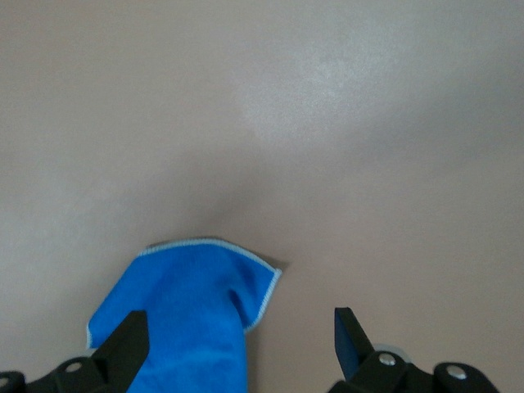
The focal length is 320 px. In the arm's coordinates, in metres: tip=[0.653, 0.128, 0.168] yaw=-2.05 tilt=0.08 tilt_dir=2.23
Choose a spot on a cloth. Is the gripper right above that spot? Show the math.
Cloth: pixel (184, 316)
Spot straight below the gripper: (256, 225)
Error right in the picture ≈ -0.080 m
Error up in the picture ≈ -0.101 m
Picture right, in the arm's axes = (cos(yaw), sin(yaw)) = (cos(-2.05), sin(-2.05)) = (-0.461, -0.887)
Picture up, in the arm's axes = (-sin(yaw), cos(yaw)) = (0.887, -0.461)
Move = error right · picture right + error up · picture up = -0.080 · (-0.461, -0.887) + (-0.101) · (0.887, -0.461) = (-0.053, 0.118) m
Target = tip + move = (0.653, 0.128) + (-0.053, 0.118) = (0.600, 0.246) m
Length of the move = √((-0.053)² + 0.118²) = 0.129 m
Lined up (within 0.02 m)? 0.129 ≥ 0.02, so no
